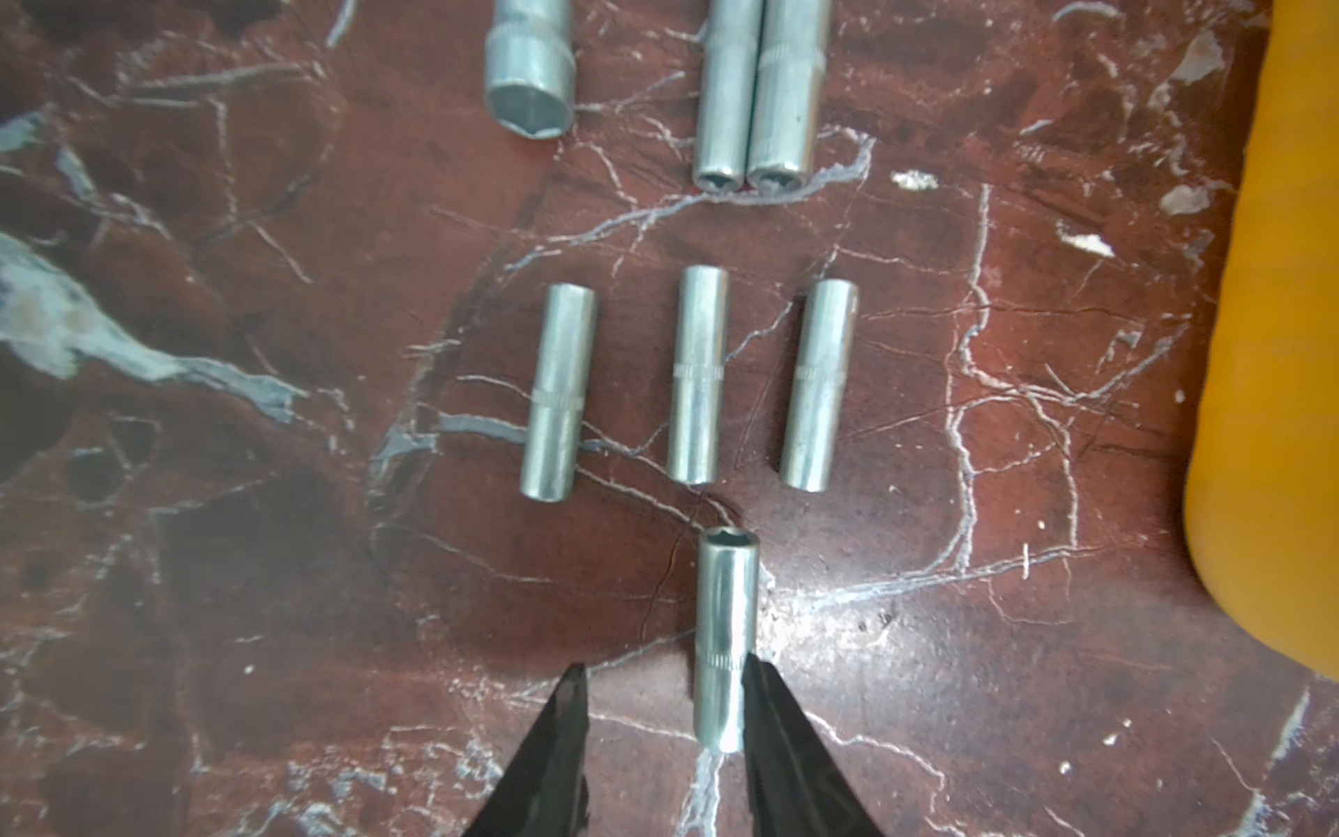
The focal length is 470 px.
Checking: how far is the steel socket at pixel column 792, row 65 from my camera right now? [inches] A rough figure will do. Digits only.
4
